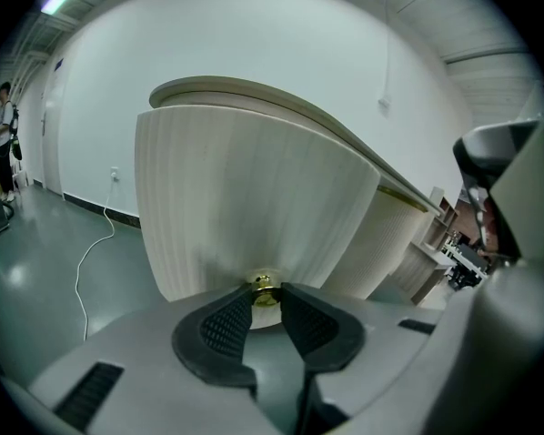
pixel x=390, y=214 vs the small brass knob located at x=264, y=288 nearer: the small brass knob located at x=264, y=288
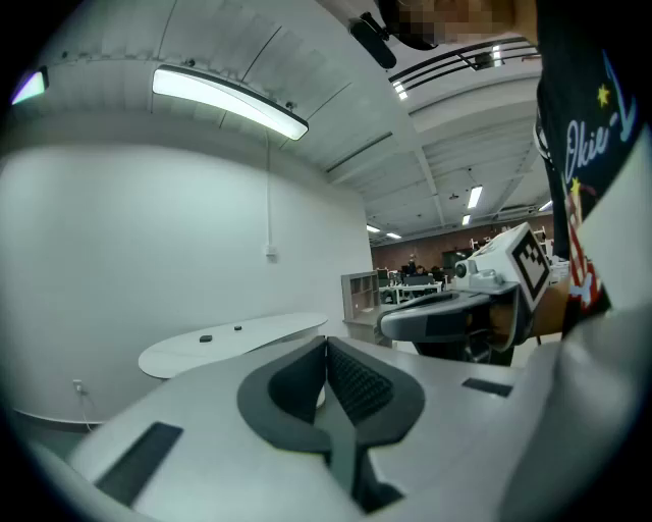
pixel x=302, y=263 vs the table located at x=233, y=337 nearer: the table located at x=233, y=337
